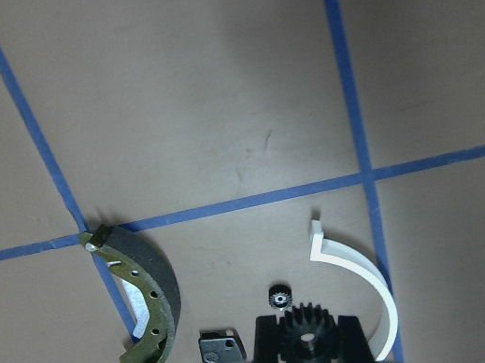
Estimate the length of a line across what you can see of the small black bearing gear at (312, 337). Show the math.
Actual size ≈ 1.9 cm
Endpoints: (280, 337), (337, 337)
Size in the image = 337 − 280 = 57 px
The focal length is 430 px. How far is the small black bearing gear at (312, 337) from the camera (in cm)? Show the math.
Depth = focal length × actual size ÷ size in the image = 430 × 1.9 ÷ 57 = 14.3 cm
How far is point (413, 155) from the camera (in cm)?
34.5
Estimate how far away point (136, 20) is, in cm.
30.0
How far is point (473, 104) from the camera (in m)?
0.33
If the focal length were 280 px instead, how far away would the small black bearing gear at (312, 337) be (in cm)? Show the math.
Depth = focal length × actual size ÷ size in the image = 280 × 1.9 ÷ 57 = 9.3 cm
